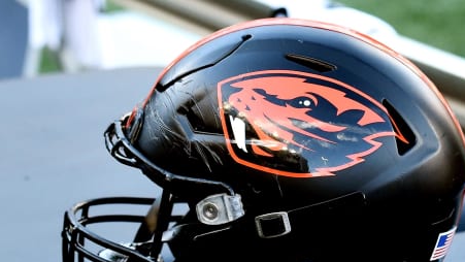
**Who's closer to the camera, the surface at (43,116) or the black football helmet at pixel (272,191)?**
black football helmet at pixel (272,191)

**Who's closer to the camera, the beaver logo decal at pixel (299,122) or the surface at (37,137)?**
beaver logo decal at pixel (299,122)

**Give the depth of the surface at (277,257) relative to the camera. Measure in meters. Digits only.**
1.167

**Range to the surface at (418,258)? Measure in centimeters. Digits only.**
117.2

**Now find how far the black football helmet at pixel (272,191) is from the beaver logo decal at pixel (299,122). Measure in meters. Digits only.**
0.058

